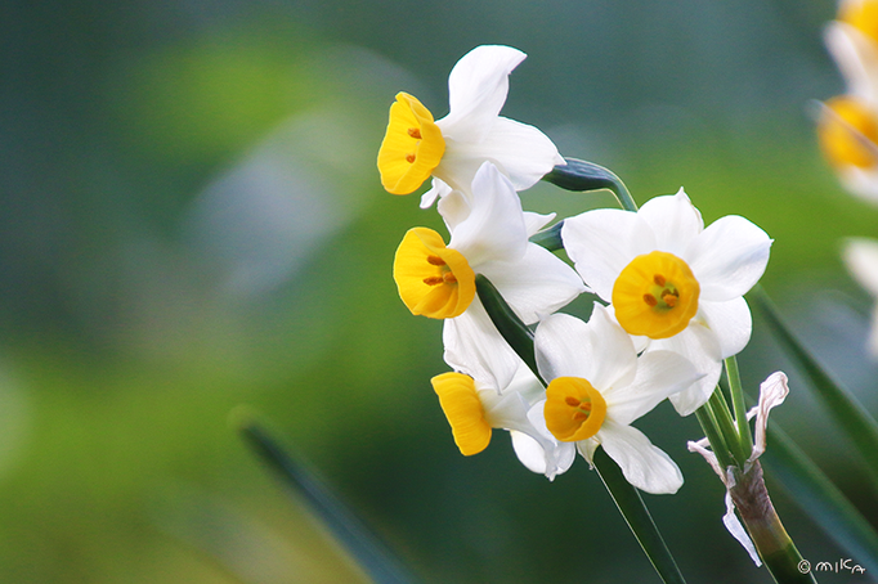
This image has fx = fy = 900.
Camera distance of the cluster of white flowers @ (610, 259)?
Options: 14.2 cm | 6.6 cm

14.2 cm

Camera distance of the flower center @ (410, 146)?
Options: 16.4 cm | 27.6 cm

16.4 cm

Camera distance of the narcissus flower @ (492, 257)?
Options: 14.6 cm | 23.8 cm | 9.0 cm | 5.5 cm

14.6 cm

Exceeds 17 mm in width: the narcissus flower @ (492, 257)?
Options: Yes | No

Yes

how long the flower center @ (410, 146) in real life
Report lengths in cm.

1.7 cm.

